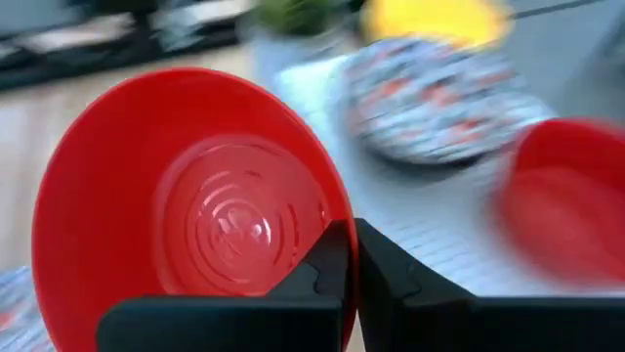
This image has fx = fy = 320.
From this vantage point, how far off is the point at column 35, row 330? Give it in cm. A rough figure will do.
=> 30cm
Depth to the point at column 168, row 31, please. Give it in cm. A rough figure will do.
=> 56cm
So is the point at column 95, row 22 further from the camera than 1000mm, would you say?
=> no
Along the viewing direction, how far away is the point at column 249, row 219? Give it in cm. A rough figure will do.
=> 14cm
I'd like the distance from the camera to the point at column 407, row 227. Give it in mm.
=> 230mm
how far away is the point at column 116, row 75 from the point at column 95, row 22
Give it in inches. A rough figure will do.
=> 7in
